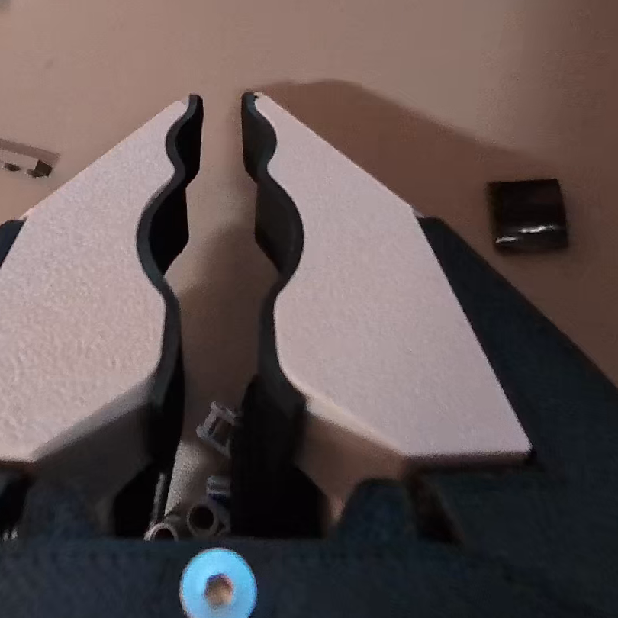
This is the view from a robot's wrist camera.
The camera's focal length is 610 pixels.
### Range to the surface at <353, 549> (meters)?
0.059 meters

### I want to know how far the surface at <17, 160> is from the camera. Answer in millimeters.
160 millimeters

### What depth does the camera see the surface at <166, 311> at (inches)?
3.1 inches

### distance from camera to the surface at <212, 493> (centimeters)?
15.8 centimeters

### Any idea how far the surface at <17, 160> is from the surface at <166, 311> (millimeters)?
112 millimeters

